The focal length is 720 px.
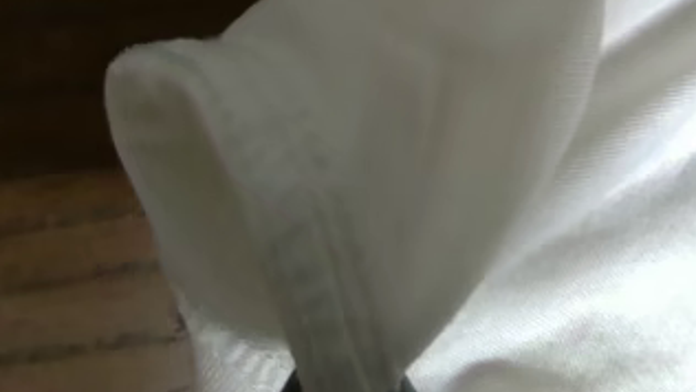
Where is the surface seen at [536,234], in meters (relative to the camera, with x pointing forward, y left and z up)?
(0.132, -0.034, -0.007)

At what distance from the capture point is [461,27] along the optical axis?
4.62 inches

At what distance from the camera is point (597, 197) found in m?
0.133

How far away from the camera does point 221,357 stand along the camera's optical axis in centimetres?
12.9

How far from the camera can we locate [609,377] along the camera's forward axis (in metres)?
0.147

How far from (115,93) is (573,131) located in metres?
0.078

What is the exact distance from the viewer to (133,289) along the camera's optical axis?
0.410 feet

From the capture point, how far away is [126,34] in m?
0.112

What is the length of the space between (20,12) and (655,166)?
0.113 metres

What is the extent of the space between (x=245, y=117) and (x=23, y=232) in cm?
4.3

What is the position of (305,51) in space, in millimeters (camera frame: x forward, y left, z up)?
(114, 7, 23)

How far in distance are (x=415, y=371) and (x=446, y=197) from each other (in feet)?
0.117

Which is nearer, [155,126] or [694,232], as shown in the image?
[155,126]

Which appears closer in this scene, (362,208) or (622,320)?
(362,208)

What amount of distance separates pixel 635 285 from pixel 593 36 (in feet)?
0.166

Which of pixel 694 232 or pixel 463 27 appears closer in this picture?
pixel 463 27

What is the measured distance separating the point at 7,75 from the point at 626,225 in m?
0.112

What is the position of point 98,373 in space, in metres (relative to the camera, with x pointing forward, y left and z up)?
(0.128, 0.044, -0.031)

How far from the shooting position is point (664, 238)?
0.138 metres

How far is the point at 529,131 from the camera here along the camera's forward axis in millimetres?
123

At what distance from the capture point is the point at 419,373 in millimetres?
137
